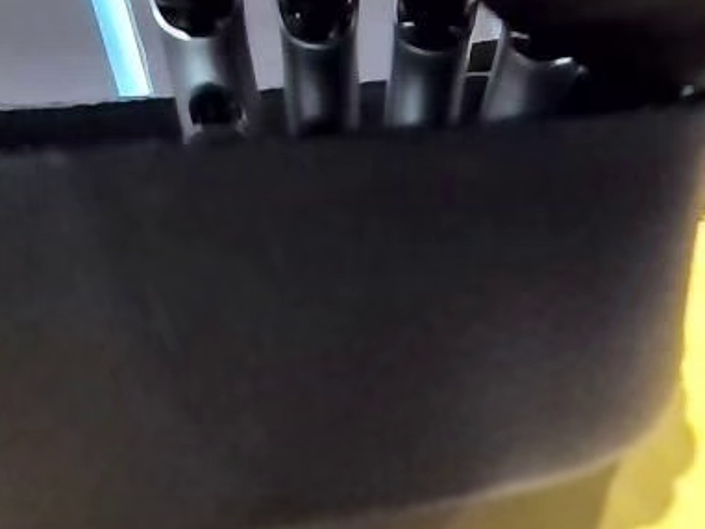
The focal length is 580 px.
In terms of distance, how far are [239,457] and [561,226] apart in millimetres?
42

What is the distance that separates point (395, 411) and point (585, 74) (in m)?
0.04

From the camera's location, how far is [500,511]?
0.234 feet

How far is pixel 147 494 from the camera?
0.06 m

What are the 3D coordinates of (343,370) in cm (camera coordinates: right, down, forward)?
(-0.1, 1.1, 6.1)

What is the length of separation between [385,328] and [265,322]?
0.01 meters

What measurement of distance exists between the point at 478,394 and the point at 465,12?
42 millimetres

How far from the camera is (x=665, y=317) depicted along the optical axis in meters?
0.07

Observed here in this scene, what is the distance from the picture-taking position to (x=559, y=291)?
6.2 cm

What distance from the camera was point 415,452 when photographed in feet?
0.21

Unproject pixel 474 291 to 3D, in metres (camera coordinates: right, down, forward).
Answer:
(0.013, 0.003, 0.061)

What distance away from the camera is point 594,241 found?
0.202 feet

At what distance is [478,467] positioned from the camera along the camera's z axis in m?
0.07

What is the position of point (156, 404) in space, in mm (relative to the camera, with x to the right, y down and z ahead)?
(-21, 15, 60)

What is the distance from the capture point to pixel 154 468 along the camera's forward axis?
0.201ft

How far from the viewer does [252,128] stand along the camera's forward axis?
0.08 metres

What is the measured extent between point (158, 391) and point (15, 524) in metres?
0.02

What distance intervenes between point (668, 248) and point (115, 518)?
0.219 ft
